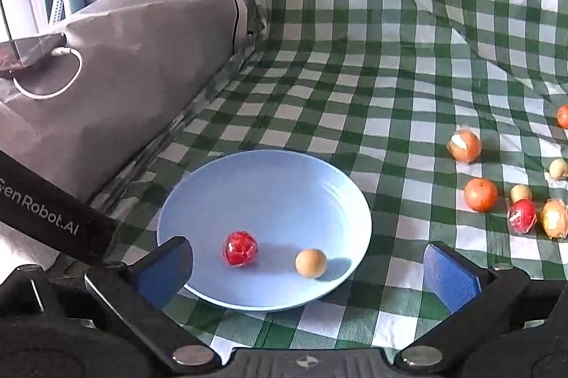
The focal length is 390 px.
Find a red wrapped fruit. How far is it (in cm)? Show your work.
Location: (239, 247)
Edges: (237, 267), (243, 231)
Span in pixels = √((243 − 237)² + (267 − 231)²) = 36 px
Real span ≈ 3.2 cm
Depth = focal length × real span ÷ span in pixels = 390 × 3.2 ÷ 36 = 34.7 cm
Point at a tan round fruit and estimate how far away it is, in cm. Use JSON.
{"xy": [312, 262], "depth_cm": 30.9}
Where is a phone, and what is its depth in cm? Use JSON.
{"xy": [8, 56], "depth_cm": 31.8}
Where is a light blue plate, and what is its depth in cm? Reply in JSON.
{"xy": [271, 199], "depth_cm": 39.2}
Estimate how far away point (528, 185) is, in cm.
40.9
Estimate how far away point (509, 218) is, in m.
0.364
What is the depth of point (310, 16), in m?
0.672
